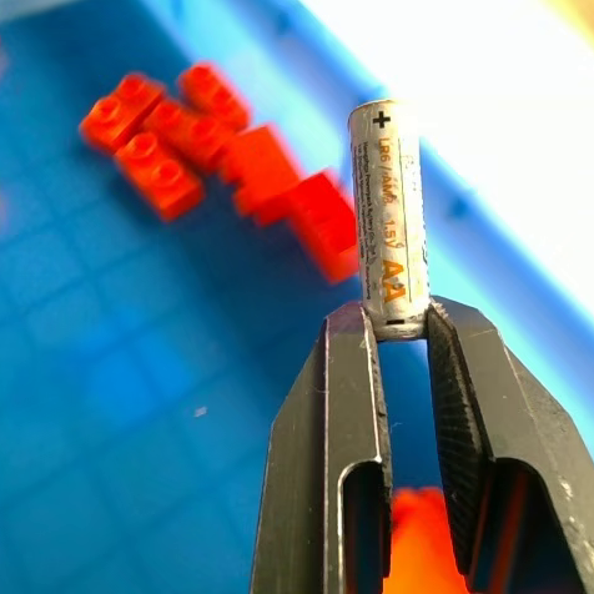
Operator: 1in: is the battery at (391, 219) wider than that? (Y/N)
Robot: N
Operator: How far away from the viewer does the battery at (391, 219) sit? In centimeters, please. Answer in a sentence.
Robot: Looking through the camera, the battery at (391, 219) is about 9cm away.
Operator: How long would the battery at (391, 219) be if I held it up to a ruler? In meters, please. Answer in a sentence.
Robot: Judging from the image, the battery at (391, 219) is about 0.05m long.
